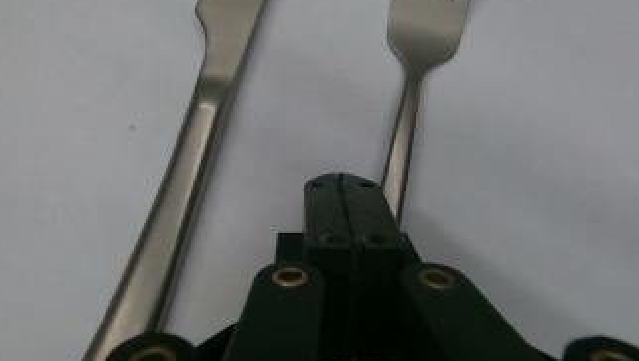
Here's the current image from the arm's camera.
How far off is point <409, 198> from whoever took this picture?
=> 4.6 in
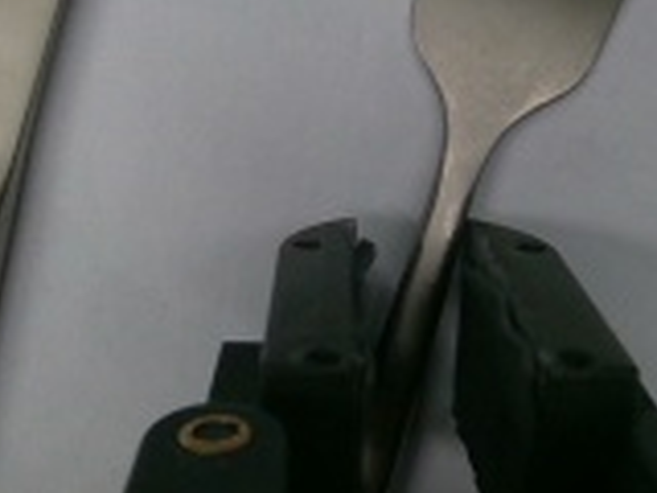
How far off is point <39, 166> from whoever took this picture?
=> 4.2 in
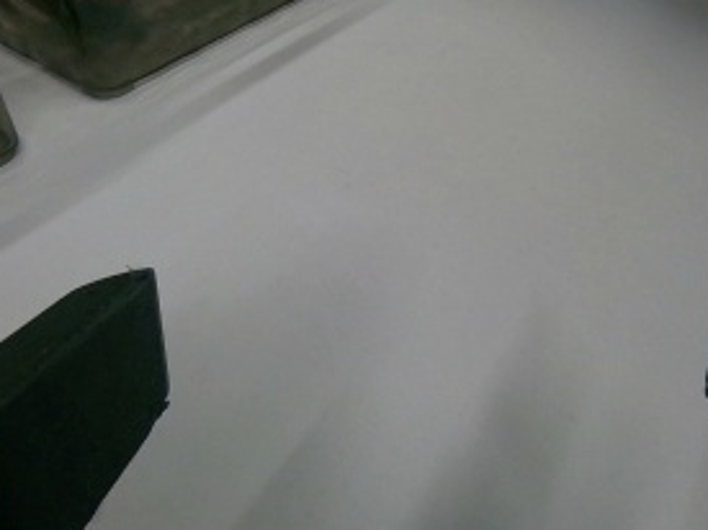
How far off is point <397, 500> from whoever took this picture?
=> 5.1 in
